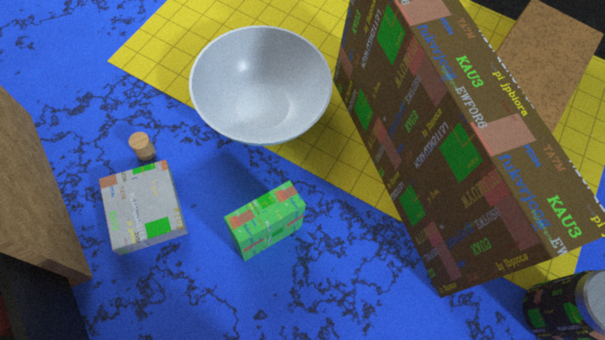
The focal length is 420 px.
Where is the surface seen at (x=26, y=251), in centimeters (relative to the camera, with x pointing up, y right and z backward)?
(-6.4, -21.6, -32.6)

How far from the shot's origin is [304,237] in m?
0.473

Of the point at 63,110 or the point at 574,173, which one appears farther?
the point at 63,110

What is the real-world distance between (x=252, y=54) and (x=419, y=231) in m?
0.302

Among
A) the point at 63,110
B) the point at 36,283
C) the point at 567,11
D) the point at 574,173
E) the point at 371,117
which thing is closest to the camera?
the point at 574,173

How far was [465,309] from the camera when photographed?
451 mm

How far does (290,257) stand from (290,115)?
7.05 inches

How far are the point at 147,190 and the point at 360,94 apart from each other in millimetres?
263

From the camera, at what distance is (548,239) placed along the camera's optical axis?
10.80 inches

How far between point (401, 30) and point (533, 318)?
320mm

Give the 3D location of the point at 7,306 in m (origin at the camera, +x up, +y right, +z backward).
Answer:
(-0.101, -0.219, -0.310)

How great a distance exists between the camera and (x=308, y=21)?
1.975 ft

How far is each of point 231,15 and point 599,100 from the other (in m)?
0.528

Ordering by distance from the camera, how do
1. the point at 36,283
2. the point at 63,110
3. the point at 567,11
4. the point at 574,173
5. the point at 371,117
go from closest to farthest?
1. the point at 574,173
2. the point at 36,283
3. the point at 371,117
4. the point at 63,110
5. the point at 567,11

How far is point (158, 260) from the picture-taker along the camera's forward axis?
453 mm

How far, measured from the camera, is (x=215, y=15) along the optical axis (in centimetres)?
59.6

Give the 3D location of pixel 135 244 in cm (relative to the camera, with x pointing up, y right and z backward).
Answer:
(-7.8, -17.5, -43.8)

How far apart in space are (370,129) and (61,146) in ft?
1.212

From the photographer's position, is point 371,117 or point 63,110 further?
point 63,110

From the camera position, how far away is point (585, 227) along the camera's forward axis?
0.279 m

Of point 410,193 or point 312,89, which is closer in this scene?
point 410,193

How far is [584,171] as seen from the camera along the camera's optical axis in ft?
1.732

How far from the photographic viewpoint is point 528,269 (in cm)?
47.2
